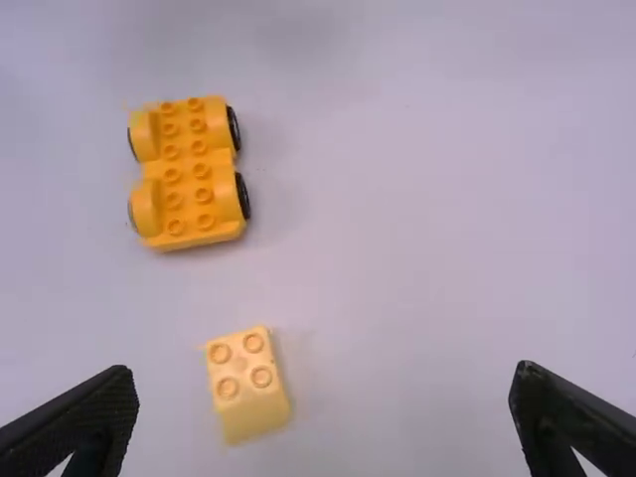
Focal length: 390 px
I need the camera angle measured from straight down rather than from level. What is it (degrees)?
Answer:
23°
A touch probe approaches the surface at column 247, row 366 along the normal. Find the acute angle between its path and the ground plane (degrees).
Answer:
81°
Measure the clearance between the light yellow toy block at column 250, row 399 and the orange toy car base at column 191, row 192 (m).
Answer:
0.051 m
